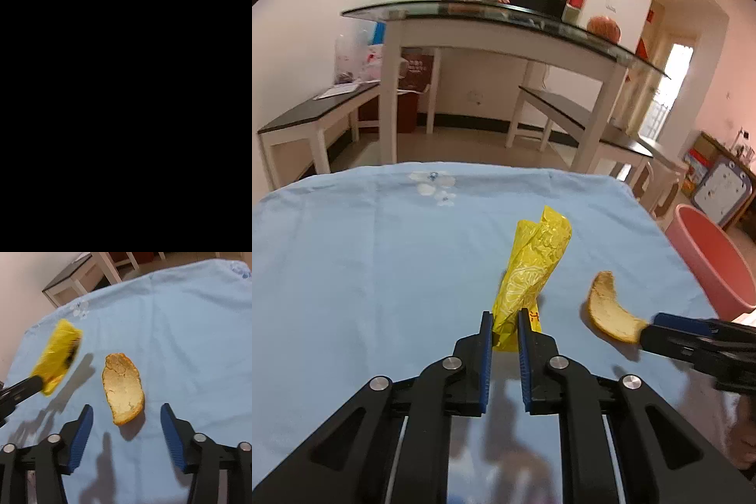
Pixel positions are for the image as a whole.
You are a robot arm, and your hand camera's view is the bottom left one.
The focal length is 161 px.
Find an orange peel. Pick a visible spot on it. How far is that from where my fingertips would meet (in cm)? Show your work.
Where the fingertips would meet: pixel (129, 411), depth: about 12.9 cm
Orange peel: pixel (123, 388), depth: about 15.2 cm
Ahead = object depth - fingertip depth = 15.2 - 12.9 = 2.3 cm
Right of the fingertips: about -0.5 cm
Down from the fingertips: about -1.7 cm
Straight-line distance = sqrt(ahead^2 + right^2 + down^2) = sqrt(2.3^2 + (-0.5)^2 + (-1.7)^2) = 2.9 cm
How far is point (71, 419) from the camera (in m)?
0.175
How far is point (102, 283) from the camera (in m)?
1.459
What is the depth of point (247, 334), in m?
0.126
